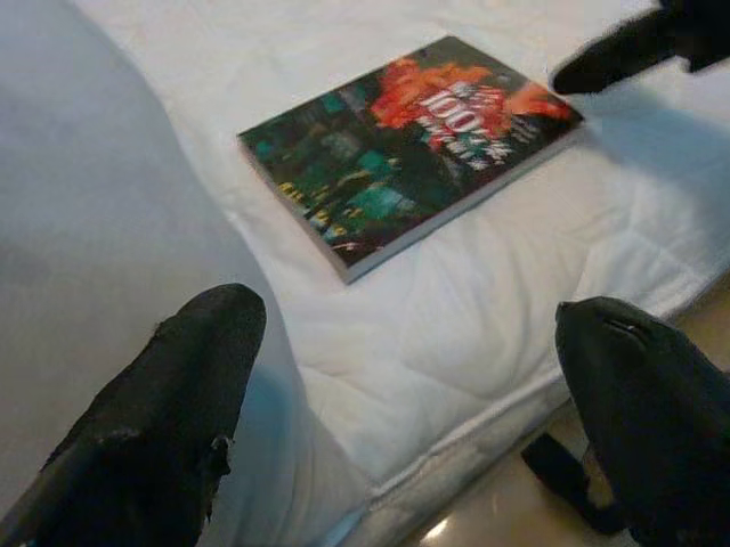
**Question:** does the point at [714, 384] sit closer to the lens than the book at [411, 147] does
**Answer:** yes

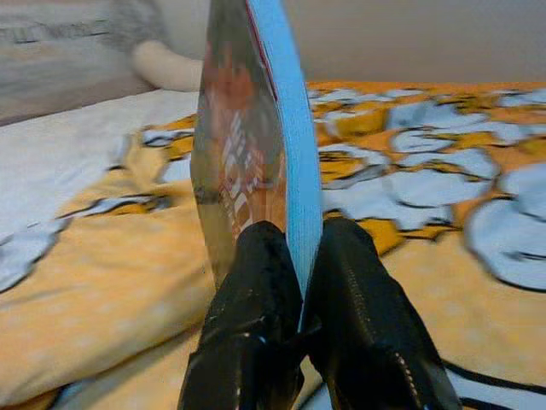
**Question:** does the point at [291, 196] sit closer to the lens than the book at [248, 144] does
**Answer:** yes

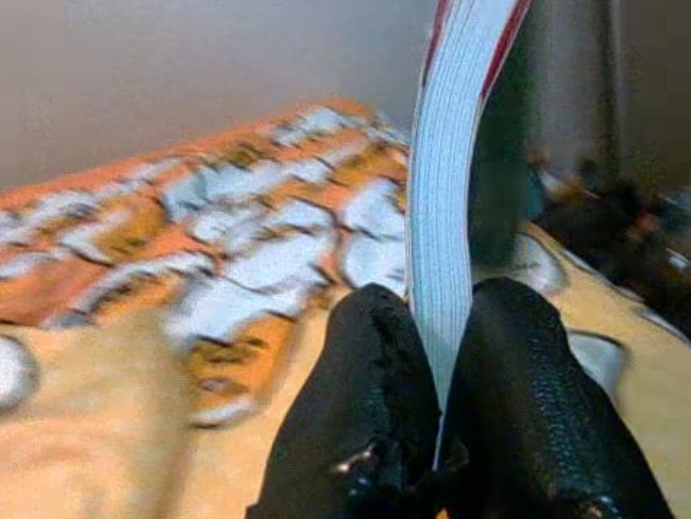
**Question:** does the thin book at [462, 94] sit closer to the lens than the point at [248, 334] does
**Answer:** yes

